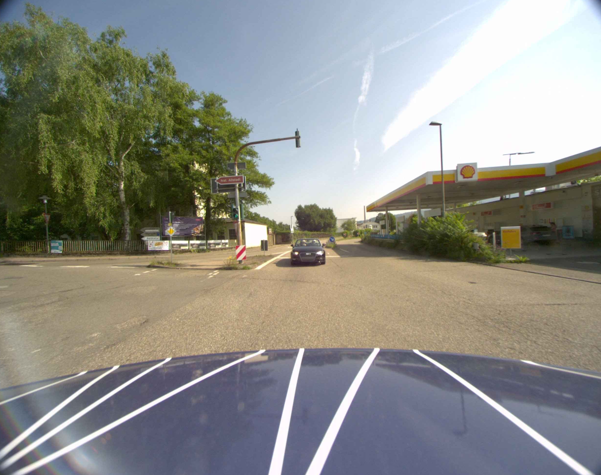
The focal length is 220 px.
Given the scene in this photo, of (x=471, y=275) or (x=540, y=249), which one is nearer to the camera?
(x=471, y=275)

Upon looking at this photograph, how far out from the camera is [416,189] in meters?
16.4

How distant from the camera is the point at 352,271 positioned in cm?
999

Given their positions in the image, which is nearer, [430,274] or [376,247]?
[430,274]

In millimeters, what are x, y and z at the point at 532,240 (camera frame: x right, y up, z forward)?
(16438, -234, 15586)

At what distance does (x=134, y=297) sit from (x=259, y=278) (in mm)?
3965

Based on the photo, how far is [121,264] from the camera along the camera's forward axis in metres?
13.3

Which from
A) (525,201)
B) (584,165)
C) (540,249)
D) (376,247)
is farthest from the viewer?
(376,247)

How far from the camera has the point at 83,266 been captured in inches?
492

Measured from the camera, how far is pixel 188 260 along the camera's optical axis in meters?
15.0

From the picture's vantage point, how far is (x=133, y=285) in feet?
25.9

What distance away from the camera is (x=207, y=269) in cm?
1127

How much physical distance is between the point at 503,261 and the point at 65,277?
18337 mm

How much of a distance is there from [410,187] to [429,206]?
43.2ft

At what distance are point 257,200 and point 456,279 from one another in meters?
16.1

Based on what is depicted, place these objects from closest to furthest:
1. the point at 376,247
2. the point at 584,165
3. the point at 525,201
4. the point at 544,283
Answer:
the point at 544,283 < the point at 584,165 < the point at 525,201 < the point at 376,247

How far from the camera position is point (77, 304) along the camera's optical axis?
582 cm

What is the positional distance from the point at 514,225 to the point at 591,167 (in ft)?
33.7

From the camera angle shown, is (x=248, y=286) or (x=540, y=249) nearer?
(x=248, y=286)

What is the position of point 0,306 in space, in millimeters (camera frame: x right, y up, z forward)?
(-7483, -1730, 5593)

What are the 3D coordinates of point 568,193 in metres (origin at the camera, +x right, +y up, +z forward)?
(19.37, 3.18, 15.89)

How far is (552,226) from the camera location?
15893mm

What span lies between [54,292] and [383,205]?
25.3m
